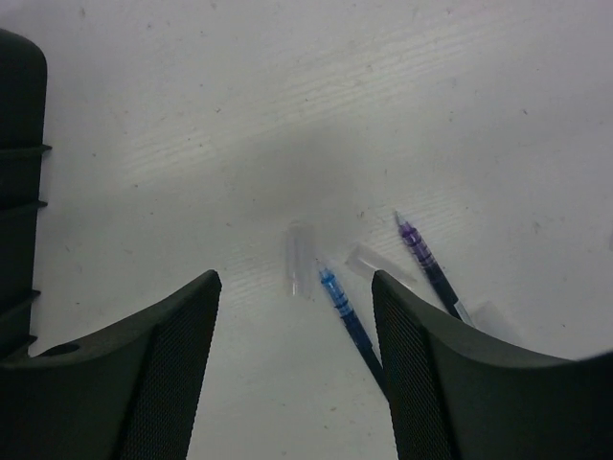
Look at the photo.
Q: If you measured straight from point x=263, y=253 to point x=322, y=284 with a ruler, what would you get?
A. 0.08m B. 0.04m
A: B. 0.04m
Q: How far back from the lens is point x=125, y=400?
A. 0.27m B. 0.07m C. 0.14m
A: B. 0.07m
Q: What is the depth value of point x=364, y=72?
A. 0.03m B. 0.06m C. 0.19m D. 0.11m
A: C. 0.19m
